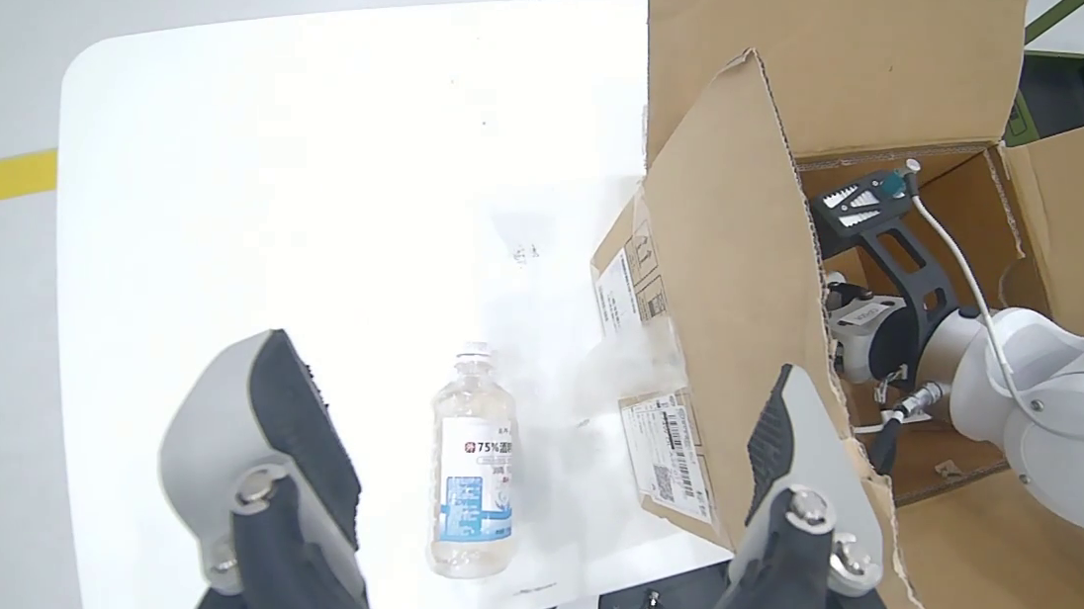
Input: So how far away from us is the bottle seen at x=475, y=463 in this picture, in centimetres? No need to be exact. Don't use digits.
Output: thirty-five centimetres
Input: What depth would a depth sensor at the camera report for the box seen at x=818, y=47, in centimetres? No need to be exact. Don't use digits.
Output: twenty-eight centimetres
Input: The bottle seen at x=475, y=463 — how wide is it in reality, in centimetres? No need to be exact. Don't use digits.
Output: six centimetres
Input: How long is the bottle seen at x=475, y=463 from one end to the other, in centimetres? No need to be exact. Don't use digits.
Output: eighteen centimetres
